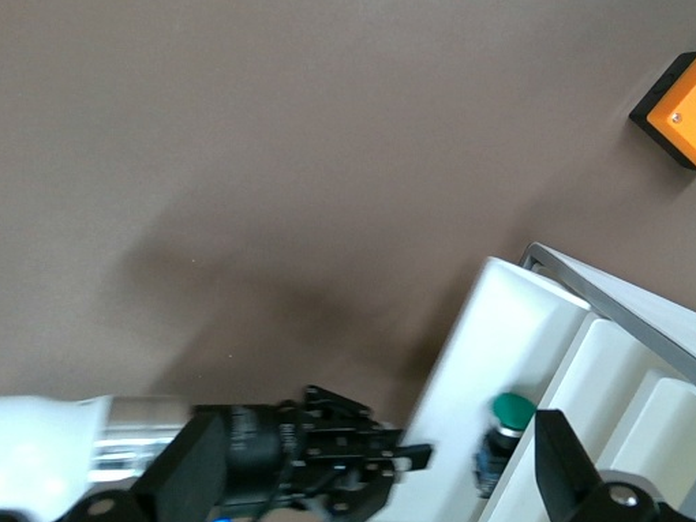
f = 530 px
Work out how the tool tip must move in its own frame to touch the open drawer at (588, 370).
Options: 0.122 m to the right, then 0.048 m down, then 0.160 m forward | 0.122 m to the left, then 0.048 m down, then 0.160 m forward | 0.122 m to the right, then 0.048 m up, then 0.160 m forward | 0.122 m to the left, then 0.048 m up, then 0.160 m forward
0.122 m to the right, then 0.048 m down, then 0.160 m forward
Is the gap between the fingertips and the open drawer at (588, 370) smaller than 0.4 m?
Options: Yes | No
Yes
